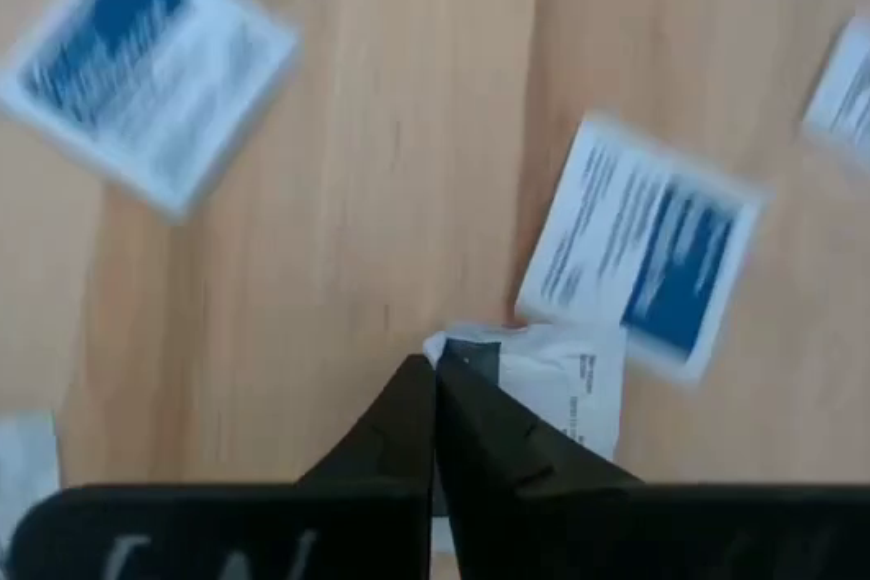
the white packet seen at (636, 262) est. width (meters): 0.048
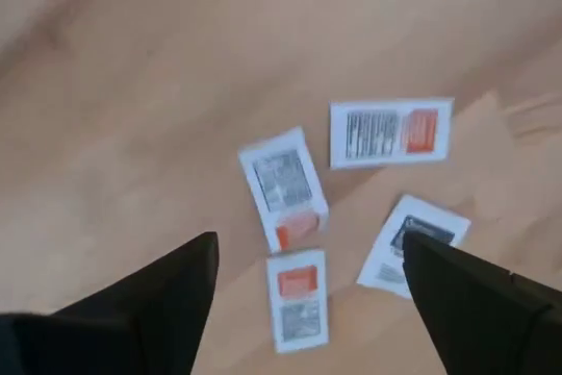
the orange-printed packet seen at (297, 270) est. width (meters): 0.031
